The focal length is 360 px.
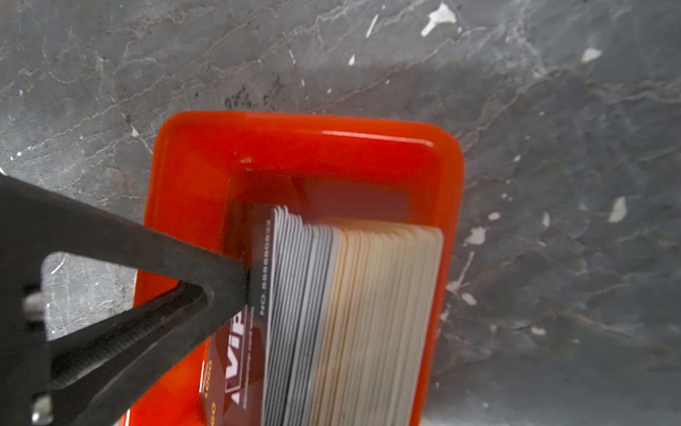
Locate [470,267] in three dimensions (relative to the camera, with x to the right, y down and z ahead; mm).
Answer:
(42, 18, 136)

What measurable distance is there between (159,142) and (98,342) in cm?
6.5

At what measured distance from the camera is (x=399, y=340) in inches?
3.73

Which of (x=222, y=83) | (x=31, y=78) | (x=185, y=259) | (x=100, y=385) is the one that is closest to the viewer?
(x=100, y=385)

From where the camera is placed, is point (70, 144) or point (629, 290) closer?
point (629, 290)

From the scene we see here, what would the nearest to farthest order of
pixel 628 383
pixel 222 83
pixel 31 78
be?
pixel 628 383, pixel 222 83, pixel 31 78

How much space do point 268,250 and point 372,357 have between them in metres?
0.04

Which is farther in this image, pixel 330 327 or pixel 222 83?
pixel 222 83

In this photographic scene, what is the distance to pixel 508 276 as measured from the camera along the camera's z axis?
13.4 cm

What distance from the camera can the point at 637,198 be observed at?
0.13m

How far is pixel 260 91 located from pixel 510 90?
0.09 meters

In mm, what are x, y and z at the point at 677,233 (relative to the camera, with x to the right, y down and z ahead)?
(93, 7, 128)

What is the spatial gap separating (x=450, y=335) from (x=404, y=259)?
0.05 metres

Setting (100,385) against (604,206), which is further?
(604,206)

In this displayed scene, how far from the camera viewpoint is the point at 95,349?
0.08 metres

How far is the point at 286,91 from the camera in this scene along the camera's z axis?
152mm

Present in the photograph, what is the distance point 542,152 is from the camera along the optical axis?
0.443 feet

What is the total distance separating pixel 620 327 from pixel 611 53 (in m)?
0.08

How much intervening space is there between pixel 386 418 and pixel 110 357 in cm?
7.4

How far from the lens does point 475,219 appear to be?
0.14m

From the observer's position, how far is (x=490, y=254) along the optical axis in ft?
0.44

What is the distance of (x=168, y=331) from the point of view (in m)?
0.09

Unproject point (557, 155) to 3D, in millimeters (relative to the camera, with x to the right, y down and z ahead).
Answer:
(66, -16, 134)
